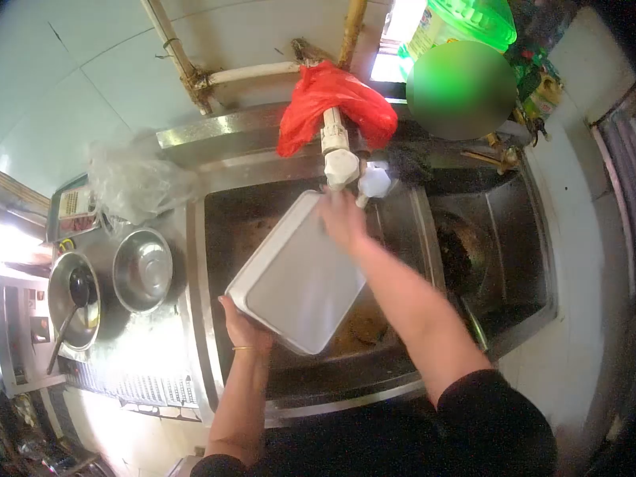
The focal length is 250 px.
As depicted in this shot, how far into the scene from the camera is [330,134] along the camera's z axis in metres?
0.33

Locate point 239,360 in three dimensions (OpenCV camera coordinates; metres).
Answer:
(-0.131, 0.211, 0.372)

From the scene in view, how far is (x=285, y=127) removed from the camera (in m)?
0.39

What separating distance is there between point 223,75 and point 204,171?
24.9 centimetres

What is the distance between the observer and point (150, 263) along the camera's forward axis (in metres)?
0.49

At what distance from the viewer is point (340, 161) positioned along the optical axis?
286mm

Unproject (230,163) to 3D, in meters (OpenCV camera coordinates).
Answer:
(-0.208, -0.183, 0.547)

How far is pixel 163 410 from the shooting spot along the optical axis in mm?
976

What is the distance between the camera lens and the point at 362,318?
715 mm

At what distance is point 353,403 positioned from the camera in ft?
1.47

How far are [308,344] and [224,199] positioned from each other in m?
0.51

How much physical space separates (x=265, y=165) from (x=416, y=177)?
0.38 m

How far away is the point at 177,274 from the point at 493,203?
44.61 inches

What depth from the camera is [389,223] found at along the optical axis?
0.73 m

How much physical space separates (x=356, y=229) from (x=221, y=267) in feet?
1.56

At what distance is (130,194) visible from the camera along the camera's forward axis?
0.41m

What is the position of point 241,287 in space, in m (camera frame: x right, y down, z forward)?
(-0.135, 0.087, 0.415)
